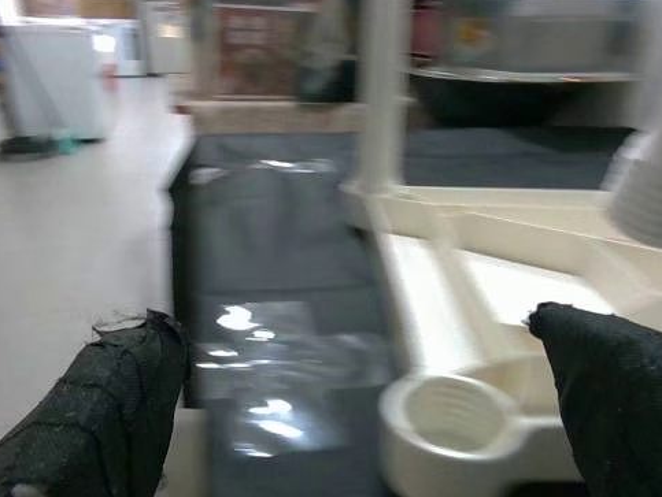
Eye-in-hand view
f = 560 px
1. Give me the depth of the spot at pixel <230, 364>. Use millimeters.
315mm
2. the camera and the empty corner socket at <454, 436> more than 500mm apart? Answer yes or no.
no
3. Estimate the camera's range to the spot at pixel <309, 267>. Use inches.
17.2in
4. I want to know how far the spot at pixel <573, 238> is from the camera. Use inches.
17.1in
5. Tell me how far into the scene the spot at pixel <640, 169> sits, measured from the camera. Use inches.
9.4in
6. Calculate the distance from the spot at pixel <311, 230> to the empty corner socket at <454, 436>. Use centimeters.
29.3cm
